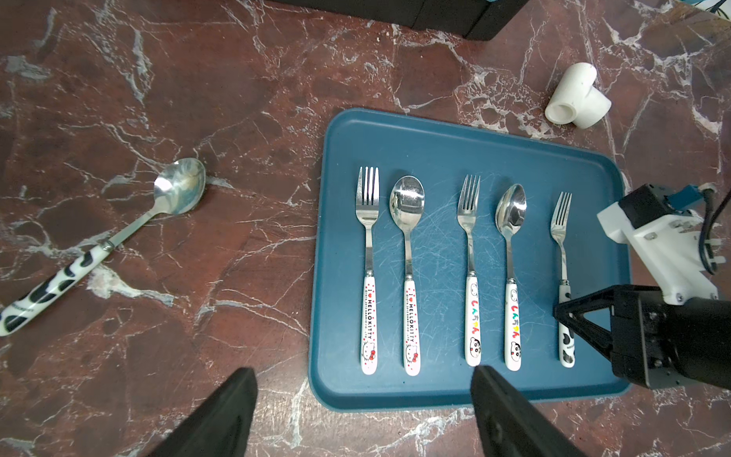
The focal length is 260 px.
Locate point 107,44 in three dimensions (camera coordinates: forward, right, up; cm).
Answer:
(23.5, -23.2, 15.5)

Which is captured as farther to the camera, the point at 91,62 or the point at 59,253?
the point at 91,62

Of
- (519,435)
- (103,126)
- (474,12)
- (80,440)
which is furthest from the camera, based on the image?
(474,12)

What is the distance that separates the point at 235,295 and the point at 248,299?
11 millimetres

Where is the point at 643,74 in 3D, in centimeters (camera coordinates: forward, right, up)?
(39.2, 41.0, 21.3)

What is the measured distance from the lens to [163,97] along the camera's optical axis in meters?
0.241

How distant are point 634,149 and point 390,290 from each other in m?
0.400

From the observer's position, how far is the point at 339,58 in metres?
0.285

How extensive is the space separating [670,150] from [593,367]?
325 millimetres

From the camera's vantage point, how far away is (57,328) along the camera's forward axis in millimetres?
204

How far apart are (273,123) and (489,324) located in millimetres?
296

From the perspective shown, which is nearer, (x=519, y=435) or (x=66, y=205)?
(x=519, y=435)

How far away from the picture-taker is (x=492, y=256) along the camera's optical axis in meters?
0.291

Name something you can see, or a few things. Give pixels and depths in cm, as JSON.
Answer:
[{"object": "matching cow-patterned spoon", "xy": [109, 245], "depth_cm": 21.2}]

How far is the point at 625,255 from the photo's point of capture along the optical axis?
32.9cm

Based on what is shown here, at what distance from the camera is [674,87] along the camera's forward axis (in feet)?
1.328

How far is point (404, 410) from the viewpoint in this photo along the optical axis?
24.4 cm

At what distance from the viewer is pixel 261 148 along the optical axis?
255 millimetres
